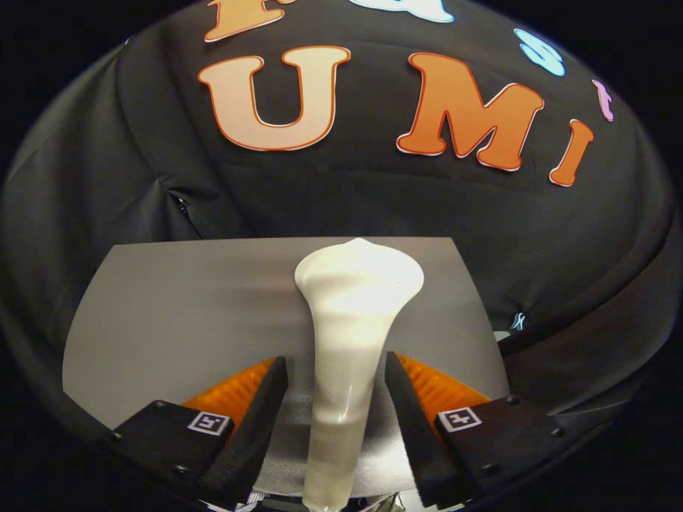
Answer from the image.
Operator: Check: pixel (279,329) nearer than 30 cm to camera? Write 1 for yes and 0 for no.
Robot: 1
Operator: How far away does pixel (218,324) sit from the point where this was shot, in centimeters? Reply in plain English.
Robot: In this image, the depth of pixel (218,324) is roughly 18.7 cm.
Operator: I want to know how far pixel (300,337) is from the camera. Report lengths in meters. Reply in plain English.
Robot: The estimated depth of pixel (300,337) from the camera is 0.187 m.
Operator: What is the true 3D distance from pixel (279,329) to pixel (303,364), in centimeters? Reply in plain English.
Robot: A string stretched from pixel (279,329) to pixel (303,364) would measure 4.2 cm.
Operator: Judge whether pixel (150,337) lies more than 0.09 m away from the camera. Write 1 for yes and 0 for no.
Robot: 1
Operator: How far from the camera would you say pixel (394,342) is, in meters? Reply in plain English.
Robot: Seen from the camera, pixel (394,342) lies at a depth of 0.191 m.
